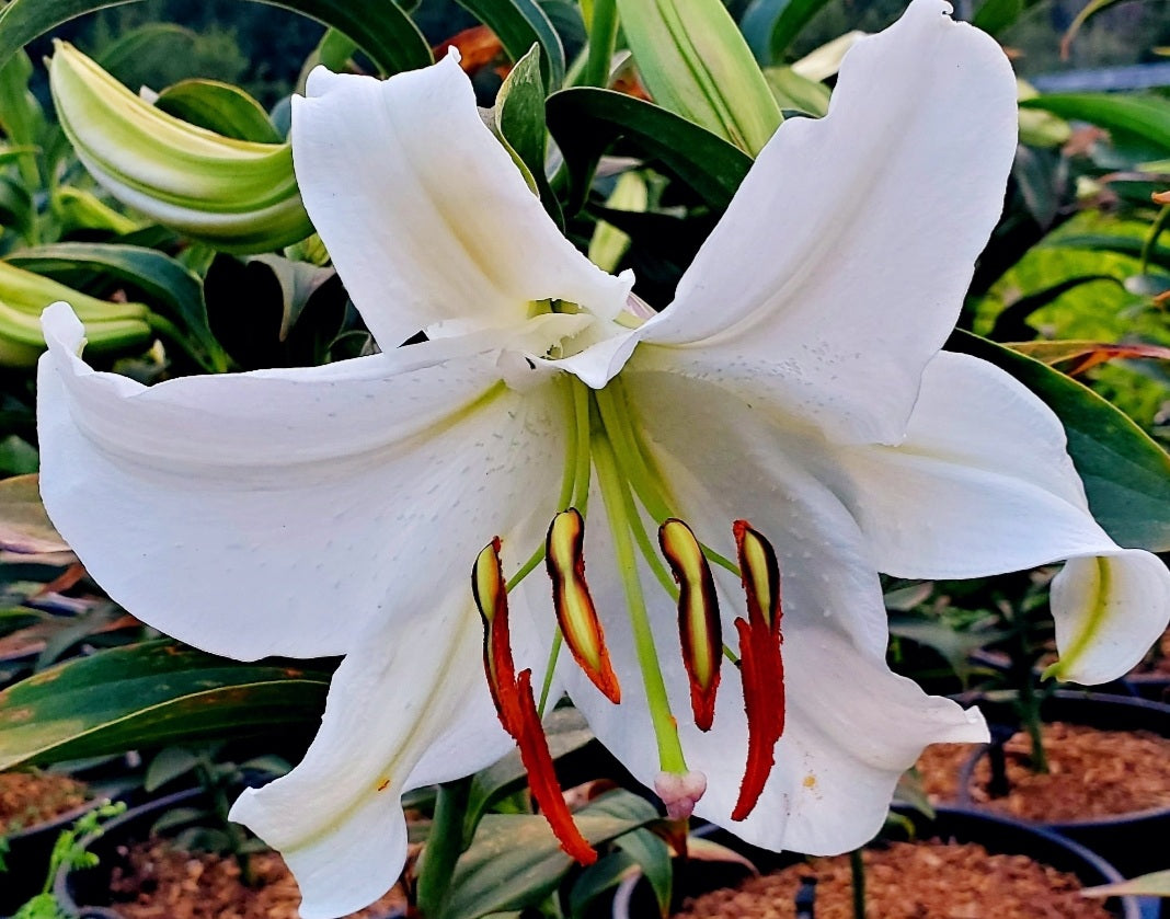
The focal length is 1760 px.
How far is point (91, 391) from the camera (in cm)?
32.0
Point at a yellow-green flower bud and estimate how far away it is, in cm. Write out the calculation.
Location: (175, 163)
Opposite edges: (49, 84), (305, 237)
Apparent size = sqrt((305 - 49)**2 + (237 - 84)**2) = 298 px
Actual size ~ 6.8 cm
Distance = focal length * actual size / apparent size = 1760 * 6.8 / 298 = 40.2 cm
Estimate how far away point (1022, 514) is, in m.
0.34
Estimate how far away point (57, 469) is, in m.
0.34
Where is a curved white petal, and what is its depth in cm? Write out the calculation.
Location: (290, 486)
Opposite edges: (47, 496), (557, 478)
Apparent size = sqrt((557 - 47)**2 + (496 - 478)**2) = 510 px
Actual size ~ 9.9 cm
Distance = focal length * actual size / apparent size = 1760 * 9.9 / 510 = 34.2 cm
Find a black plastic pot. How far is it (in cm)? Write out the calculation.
Location: (940, 826)
Opposite edges: (617, 891), (1155, 900)
Apparent size = sqrt((1155 - 617)**2 + (900 - 891)**2) = 538 px
Actual size ~ 23.0 cm
Distance = focal length * actual size / apparent size = 1760 * 23.0 / 538 = 75.2 cm
